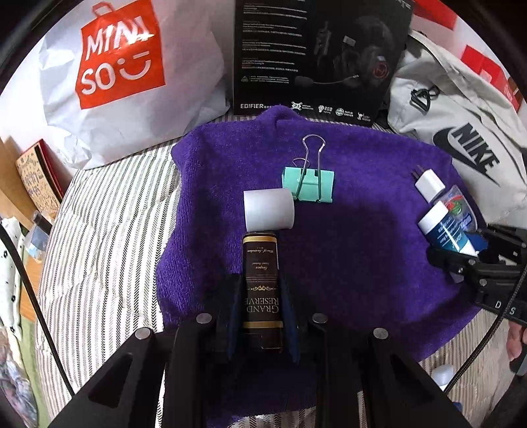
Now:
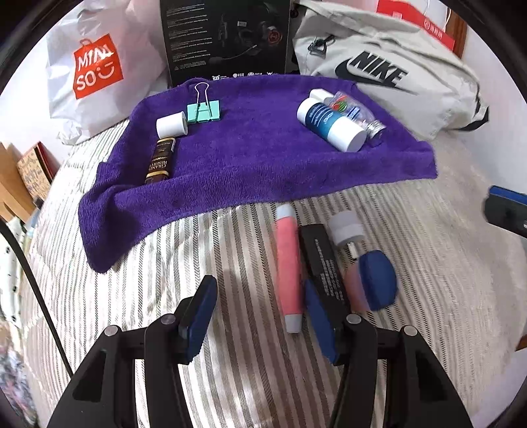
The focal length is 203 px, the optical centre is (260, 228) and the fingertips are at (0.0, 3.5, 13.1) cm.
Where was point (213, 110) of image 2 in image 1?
[324, 186]
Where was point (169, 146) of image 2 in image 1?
[274, 261]
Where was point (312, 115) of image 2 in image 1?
[441, 230]
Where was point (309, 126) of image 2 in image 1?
[432, 241]
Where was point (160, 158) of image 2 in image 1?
[264, 290]
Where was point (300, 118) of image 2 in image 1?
[424, 225]
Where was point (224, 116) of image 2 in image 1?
[334, 196]
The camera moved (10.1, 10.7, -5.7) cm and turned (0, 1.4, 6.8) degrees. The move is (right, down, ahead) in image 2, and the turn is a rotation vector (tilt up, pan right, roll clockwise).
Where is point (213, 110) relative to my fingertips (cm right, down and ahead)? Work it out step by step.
Match in image 1: (324, 186)
Lens distortion: too large to triangulate
Depth: about 21.4 cm
Right of the camera: about -5.8 cm
Down from the camera: about -14.6 cm
From the fingertips = (right, down, depth) - fingertips = (-5.8, -14.6, 21.4) - (0.0, 3.5, 13.1) = (-5.8, -18.1, 8.3) cm
Is that point where the fingertips would close? no
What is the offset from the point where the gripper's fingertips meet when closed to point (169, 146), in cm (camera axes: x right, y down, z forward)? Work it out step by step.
Match in image 1: (274, 261)
Lens distortion: too large to triangulate
Depth: about 18.2 cm
Right of the camera: about -9.5 cm
Down from the camera: about -8.5 cm
From the fingertips = (right, down, depth) - fingertips = (-9.5, -8.5, 18.2) - (0.0, 3.5, 13.1) = (-9.5, -12.0, 5.1) cm
Is that point where the fingertips would close? no
